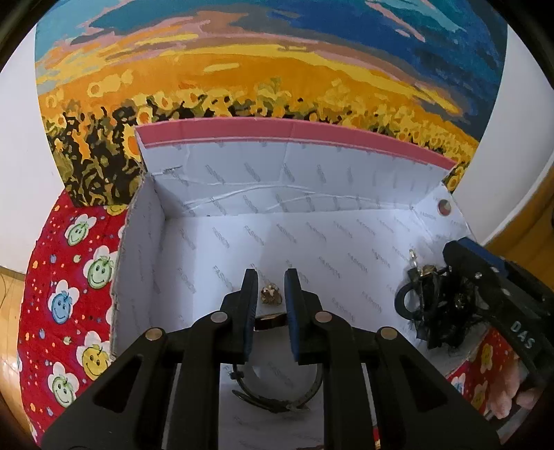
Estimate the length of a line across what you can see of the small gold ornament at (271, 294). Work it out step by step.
Physical size ≈ 1.5 cm
Edges: (271, 283), (271, 305)
Size in the image = 305 - 283 = 22 px
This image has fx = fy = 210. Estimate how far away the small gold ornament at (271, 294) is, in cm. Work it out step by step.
Distance = focal length * physical size / size in the image = 210 * 1.5 / 22 = 14.3 cm
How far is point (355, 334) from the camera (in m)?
0.066
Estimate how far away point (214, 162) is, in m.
0.136
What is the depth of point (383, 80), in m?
0.124
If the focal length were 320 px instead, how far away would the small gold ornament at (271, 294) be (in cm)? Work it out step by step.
Distance = focal length * physical size / size in the image = 320 * 1.5 / 22 = 21.8 cm
